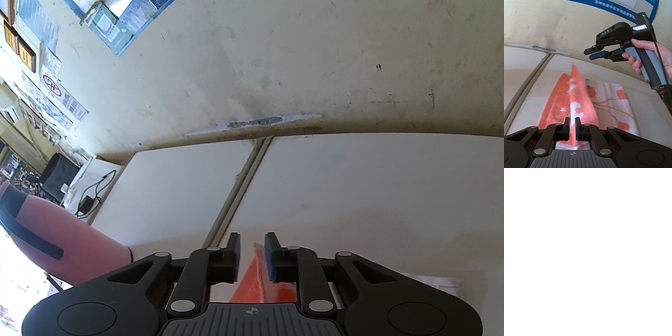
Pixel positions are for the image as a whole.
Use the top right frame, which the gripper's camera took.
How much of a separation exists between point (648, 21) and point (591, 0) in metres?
0.349

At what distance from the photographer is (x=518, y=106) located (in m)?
0.223

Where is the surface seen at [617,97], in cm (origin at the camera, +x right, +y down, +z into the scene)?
(9.7, 4.3, 36.5)

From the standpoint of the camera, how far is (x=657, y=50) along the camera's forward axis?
0.174m

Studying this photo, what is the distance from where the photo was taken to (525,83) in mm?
291

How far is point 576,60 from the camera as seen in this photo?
1.703 ft

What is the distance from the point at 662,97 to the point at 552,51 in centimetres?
67.9

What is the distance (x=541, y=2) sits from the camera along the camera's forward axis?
38.8cm

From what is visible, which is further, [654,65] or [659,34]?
[659,34]

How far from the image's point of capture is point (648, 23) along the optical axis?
0.597 feet

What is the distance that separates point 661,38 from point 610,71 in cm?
38.0

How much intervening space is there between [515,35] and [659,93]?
34.55 inches

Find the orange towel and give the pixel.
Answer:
[580,99]

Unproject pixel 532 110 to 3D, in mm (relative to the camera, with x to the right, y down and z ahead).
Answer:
(-125, 60, 230)

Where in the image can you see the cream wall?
(544,26)

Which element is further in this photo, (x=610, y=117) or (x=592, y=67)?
(x=592, y=67)

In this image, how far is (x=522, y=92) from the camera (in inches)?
10.32

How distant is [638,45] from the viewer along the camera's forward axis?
0.201m

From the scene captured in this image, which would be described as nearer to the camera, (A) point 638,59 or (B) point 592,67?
(A) point 638,59
